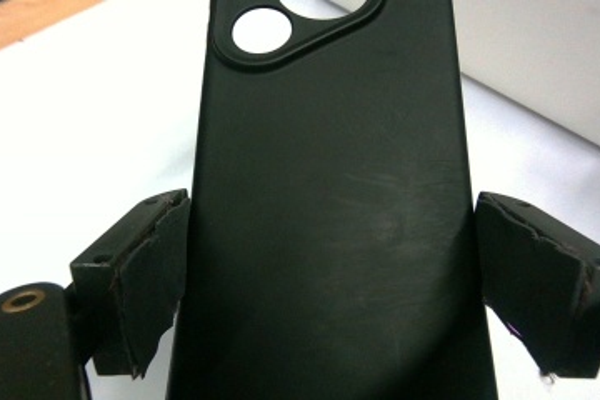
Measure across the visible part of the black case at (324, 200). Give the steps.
Real size ≈ 6.5 cm
Endpoints: (194, 200), (470, 200)
Apparent size = 470 - 194 = 276 px
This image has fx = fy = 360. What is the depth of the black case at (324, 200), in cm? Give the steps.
Distance from the camera = focal length * real size / apparent size = 360 * 6.5 / 276 = 8.5 cm
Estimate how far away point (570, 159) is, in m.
0.210
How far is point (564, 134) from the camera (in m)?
0.220
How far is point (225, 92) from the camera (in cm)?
9.3
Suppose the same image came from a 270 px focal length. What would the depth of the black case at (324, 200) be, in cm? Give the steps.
Distance from the camera = focal length * real size / apparent size = 270 * 6.5 / 276 = 6.4 cm
